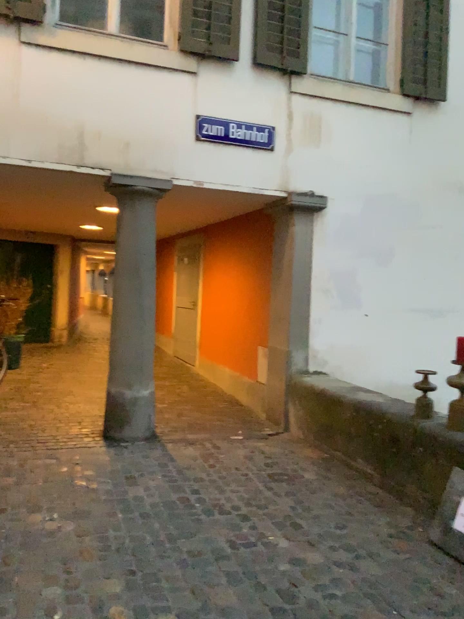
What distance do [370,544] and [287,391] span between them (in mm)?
1996

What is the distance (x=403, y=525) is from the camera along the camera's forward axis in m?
3.11

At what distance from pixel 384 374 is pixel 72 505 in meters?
2.72

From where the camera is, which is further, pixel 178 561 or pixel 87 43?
pixel 87 43

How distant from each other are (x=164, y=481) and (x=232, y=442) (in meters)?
1.02

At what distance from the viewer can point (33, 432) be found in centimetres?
439

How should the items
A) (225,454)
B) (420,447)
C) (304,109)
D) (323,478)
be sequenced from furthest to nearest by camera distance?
(304,109) → (225,454) → (323,478) → (420,447)

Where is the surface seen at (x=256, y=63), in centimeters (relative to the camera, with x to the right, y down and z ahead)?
(23, -218, 467)

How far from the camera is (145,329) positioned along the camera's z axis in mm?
4391

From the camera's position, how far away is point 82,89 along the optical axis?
13.5 feet

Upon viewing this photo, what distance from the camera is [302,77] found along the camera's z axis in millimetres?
4789

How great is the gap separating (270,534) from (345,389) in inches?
66.7

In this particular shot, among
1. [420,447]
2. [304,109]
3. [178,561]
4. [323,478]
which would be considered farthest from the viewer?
[304,109]

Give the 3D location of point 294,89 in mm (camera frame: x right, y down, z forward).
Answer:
(599, -2000, 4809)

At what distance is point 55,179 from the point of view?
453 centimetres

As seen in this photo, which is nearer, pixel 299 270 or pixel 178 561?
pixel 178 561

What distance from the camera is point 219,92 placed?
4.55 meters

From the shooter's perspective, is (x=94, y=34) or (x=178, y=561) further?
(x=94, y=34)

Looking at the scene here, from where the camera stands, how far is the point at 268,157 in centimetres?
472

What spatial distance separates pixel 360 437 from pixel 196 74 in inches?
131

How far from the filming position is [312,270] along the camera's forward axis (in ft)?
16.1

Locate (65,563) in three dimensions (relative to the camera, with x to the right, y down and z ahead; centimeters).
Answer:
(-79, 124, 244)

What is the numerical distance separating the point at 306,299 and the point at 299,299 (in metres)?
0.07
